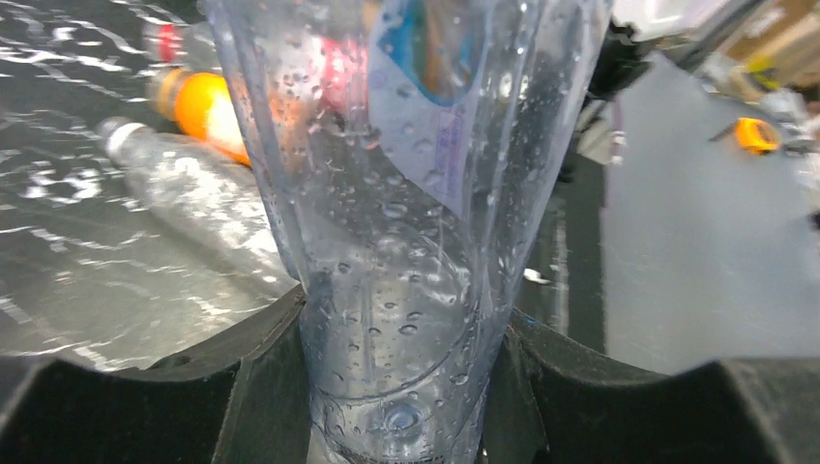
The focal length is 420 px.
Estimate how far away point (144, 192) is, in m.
0.313
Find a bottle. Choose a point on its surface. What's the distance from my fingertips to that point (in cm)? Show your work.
Where the fingertips would meet: at (395, 285), depth ≈ 14.9 cm
Bottle: at (194, 188), depth ≈ 31.2 cm
Ahead = object depth − fingertip depth = 31.2 − 14.9 = 16.3 cm
Right of the fingertips ≈ -15.3 cm
Down from the fingertips ≈ -5.4 cm
Distance = √(ahead² + right² + down²) = √(16.3² + (-15.3)² + (-5.4)²) = 23.0 cm
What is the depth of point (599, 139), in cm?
53.1
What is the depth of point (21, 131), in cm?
30.7
